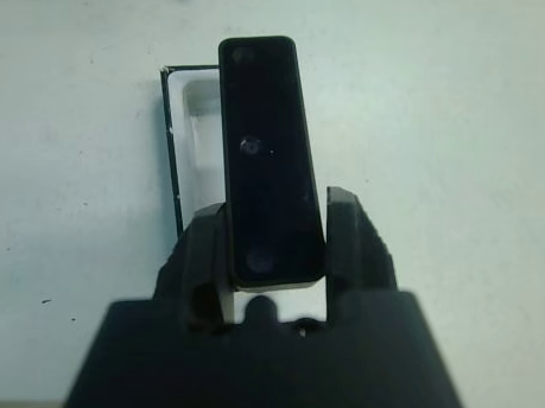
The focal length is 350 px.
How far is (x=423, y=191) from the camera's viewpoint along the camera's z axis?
0.205 metres

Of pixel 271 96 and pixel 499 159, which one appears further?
pixel 499 159

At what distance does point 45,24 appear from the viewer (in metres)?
0.182

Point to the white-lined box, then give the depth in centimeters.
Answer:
(185, 132), 16.1 centimeters

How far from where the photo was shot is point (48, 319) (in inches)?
6.04

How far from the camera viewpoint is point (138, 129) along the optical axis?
179 millimetres

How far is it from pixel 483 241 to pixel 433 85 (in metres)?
0.099

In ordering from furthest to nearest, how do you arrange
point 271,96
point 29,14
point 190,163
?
point 29,14 → point 190,163 → point 271,96

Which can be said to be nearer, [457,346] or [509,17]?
[457,346]

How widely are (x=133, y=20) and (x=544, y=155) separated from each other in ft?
0.854

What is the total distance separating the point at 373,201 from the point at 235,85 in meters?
0.110

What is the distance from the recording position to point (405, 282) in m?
0.191

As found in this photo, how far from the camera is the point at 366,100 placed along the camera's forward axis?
210 millimetres

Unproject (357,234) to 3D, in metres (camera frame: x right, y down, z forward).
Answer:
(0.021, 0.008, 0.088)

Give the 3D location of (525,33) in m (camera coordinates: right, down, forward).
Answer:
(0.174, -0.117, 0.245)

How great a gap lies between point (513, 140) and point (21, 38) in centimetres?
28.6

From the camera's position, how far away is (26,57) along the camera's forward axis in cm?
17.6

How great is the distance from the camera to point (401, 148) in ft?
0.681
